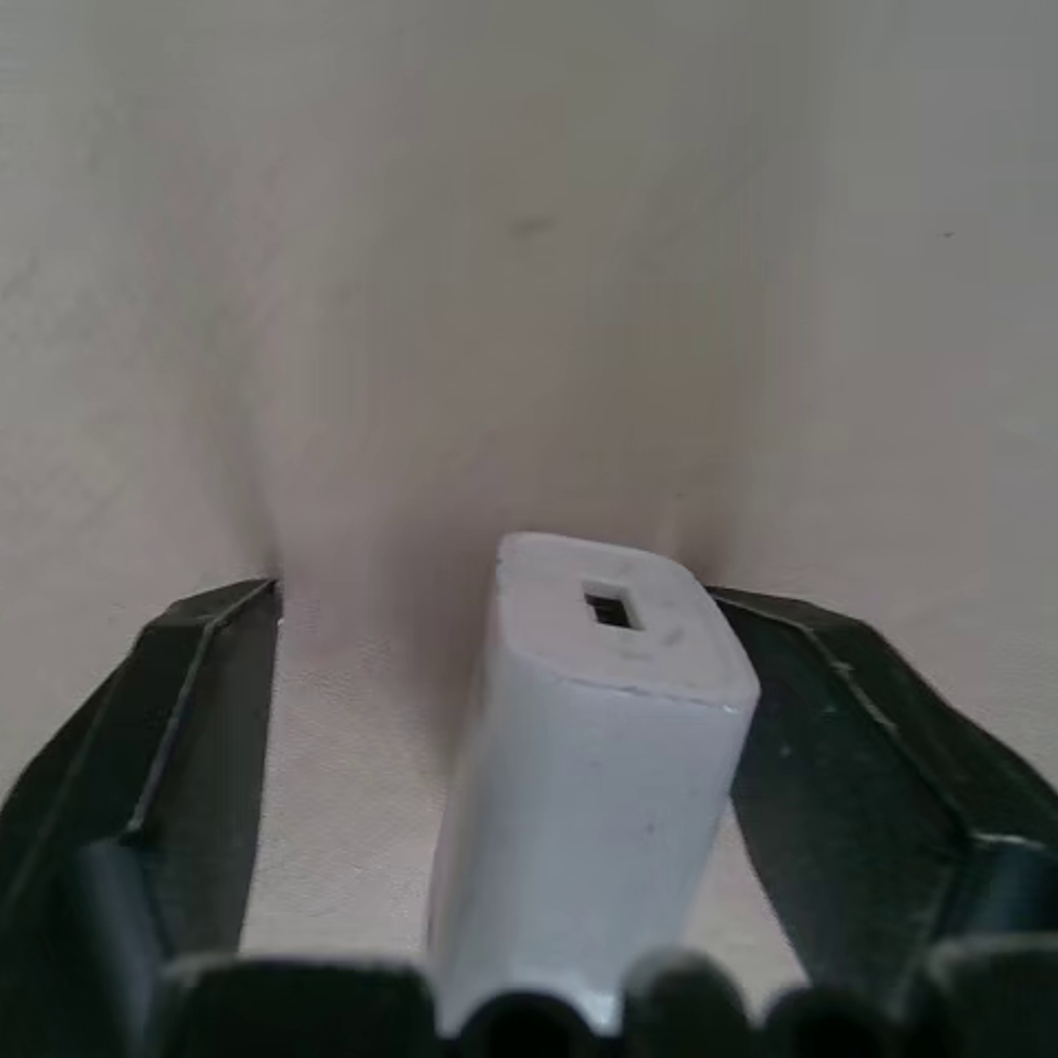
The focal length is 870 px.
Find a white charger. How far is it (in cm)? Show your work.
Location: (600, 752)
Edges: (465, 773), (718, 823)
Apparent size = √((718 - 465)² + (823 - 773)²) = 258 px
Real size ≈ 2.3 cm
Depth = focal length · real size / apparent size = 870 · 2.3 / 258 = 7.8 cm
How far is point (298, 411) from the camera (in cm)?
10.3
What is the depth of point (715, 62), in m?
0.089
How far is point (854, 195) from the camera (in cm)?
9.2
